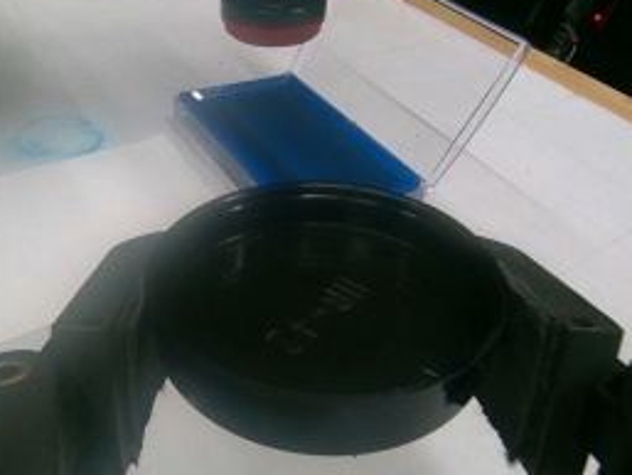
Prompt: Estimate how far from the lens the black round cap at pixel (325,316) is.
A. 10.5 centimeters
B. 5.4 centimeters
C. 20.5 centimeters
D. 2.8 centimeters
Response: A

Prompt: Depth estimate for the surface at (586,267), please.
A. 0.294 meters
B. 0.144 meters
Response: A

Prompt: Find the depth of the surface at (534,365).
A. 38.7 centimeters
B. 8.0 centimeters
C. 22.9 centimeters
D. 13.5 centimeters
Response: B

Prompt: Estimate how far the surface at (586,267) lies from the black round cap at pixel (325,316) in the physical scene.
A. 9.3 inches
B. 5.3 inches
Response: A

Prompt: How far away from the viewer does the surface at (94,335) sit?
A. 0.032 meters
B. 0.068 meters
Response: B

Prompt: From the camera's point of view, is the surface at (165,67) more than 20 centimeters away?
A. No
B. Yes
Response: B

